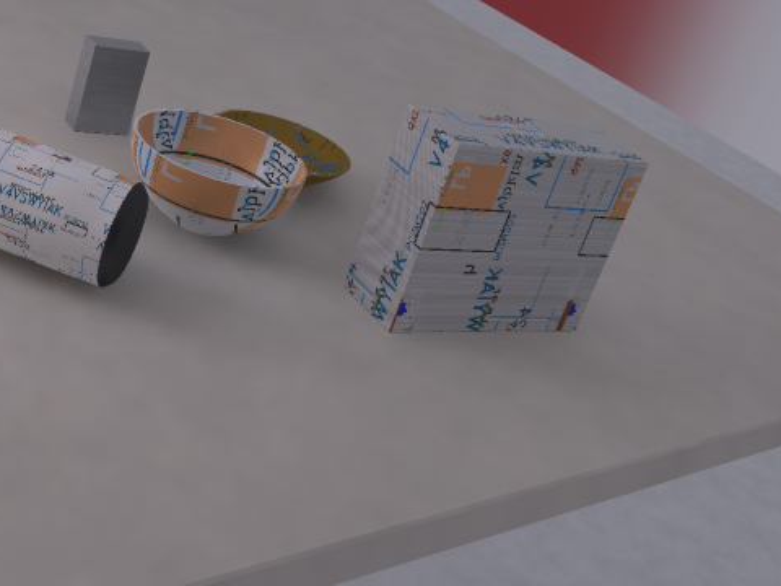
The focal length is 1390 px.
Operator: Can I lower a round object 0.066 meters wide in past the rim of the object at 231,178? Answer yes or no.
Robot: Yes
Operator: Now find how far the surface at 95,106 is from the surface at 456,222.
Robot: 0.309 meters
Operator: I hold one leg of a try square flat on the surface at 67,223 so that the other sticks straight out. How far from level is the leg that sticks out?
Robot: 17°
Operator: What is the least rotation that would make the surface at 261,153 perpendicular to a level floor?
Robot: 14°
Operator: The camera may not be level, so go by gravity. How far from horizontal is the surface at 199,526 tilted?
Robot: 0°
